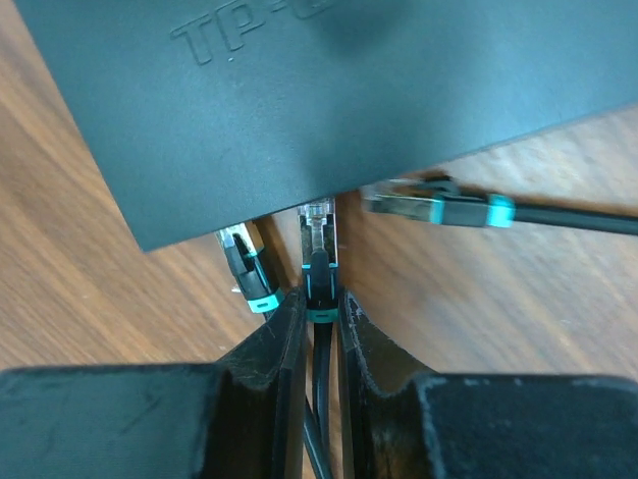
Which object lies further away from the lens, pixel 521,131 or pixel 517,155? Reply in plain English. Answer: Pixel 517,155 is deeper.
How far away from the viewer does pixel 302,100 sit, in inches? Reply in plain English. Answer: 4.1 inches from the camera.
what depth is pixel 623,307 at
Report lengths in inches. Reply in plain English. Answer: Depth: 5.2 inches.
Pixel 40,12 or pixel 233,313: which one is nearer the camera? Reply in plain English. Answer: Pixel 40,12 is nearer the lens.
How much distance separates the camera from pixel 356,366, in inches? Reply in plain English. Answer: Its depth is about 3.1 inches.
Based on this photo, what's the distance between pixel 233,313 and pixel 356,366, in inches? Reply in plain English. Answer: ~3.7 inches
